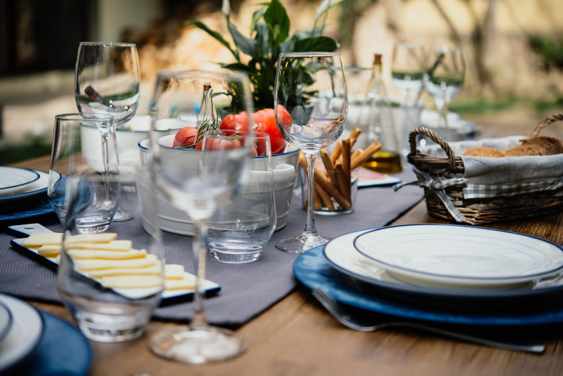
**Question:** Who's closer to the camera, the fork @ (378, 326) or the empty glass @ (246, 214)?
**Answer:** the fork

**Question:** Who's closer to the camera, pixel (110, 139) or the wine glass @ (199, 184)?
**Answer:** the wine glass @ (199, 184)

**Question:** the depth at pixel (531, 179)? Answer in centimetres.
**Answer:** 105.6cm

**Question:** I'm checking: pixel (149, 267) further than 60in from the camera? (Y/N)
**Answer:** N

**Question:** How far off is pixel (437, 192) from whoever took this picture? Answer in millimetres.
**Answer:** 1049mm

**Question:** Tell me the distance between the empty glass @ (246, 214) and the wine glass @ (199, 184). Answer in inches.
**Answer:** 7.6in

